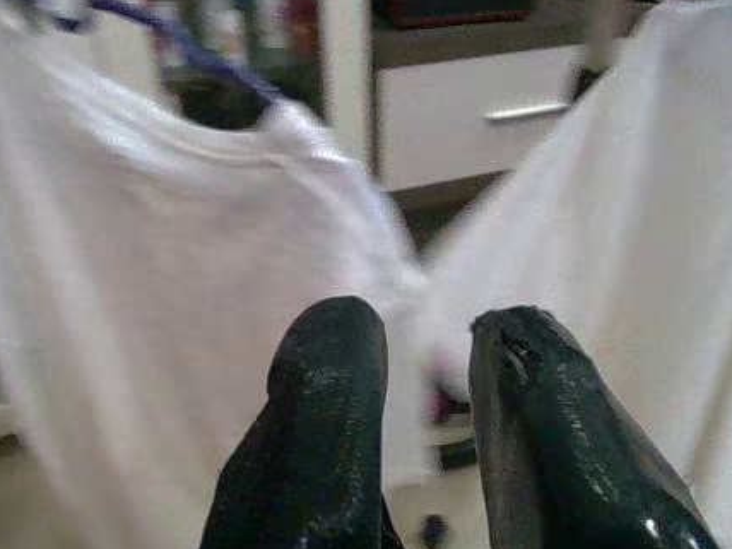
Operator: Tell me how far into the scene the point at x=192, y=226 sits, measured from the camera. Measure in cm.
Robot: 35
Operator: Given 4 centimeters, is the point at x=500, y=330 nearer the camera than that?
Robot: Nope.
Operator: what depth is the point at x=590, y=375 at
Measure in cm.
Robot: 8
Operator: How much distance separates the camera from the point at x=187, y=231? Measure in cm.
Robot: 35
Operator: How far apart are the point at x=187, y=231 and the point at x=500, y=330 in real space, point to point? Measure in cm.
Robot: 29
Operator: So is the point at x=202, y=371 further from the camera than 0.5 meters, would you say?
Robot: Nope.
